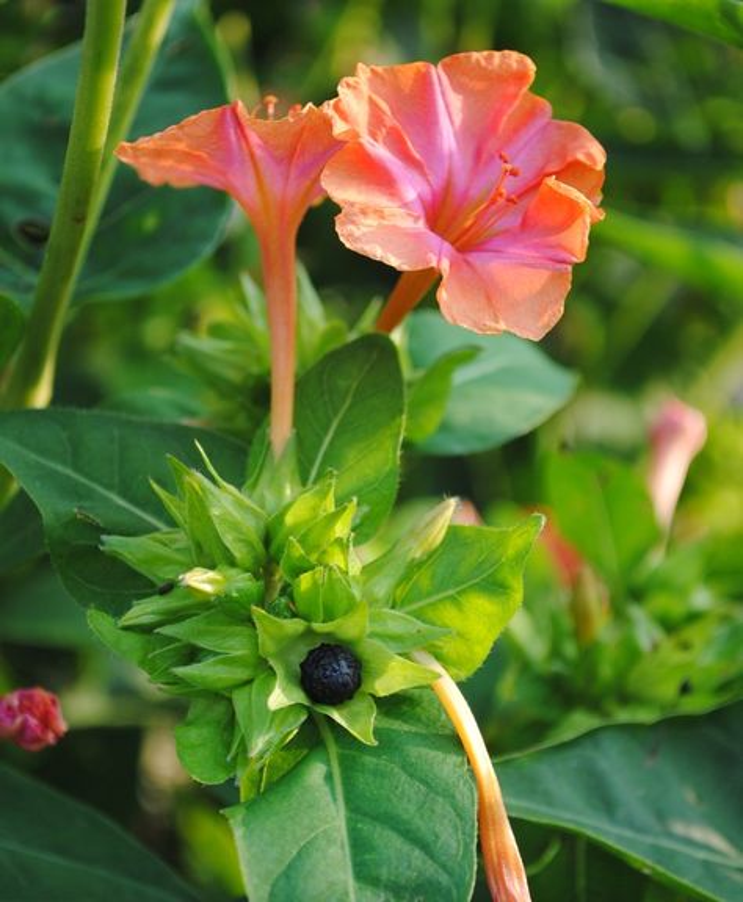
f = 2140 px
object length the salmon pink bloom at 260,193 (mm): 49
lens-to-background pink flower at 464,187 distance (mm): 307
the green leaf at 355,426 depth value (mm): 304
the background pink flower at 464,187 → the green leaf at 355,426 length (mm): 38
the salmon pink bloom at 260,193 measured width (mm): 27
